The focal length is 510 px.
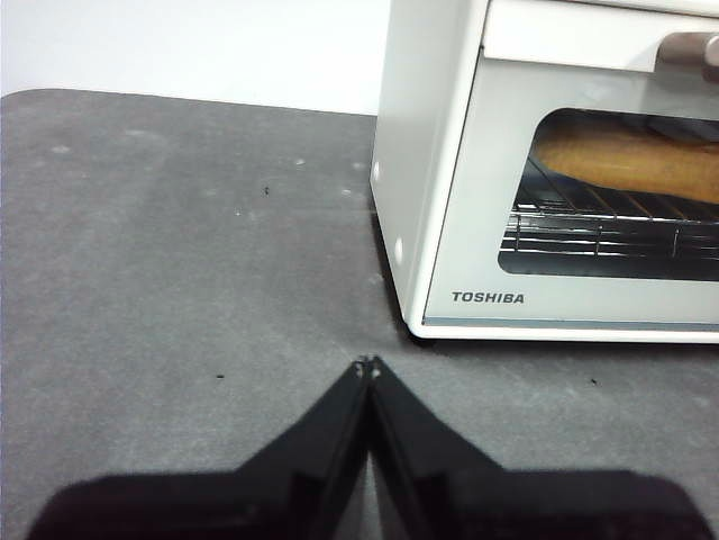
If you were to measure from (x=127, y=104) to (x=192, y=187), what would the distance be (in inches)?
10.11

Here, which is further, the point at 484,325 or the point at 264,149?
the point at 264,149

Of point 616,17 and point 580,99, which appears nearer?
point 616,17

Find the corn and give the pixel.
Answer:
[629, 154]

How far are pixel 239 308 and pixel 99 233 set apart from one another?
13.9cm

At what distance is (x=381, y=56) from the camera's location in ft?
2.202

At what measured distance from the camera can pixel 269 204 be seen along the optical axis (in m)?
0.447

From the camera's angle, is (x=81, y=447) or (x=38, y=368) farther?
(x=38, y=368)

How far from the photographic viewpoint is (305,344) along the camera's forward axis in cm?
30.1

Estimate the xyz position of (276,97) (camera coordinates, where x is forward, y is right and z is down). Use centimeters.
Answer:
(68.7, -12.2, -23.3)

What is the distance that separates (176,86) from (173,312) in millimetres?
463

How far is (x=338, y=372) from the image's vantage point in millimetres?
285

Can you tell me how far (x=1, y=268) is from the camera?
330 mm

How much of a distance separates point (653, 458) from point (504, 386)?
79mm

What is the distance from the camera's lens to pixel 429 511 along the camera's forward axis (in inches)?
2.42

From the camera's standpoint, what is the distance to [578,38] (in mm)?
204

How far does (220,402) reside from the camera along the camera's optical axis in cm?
25.9

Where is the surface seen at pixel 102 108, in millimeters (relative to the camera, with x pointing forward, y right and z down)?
(610, -315, -193)
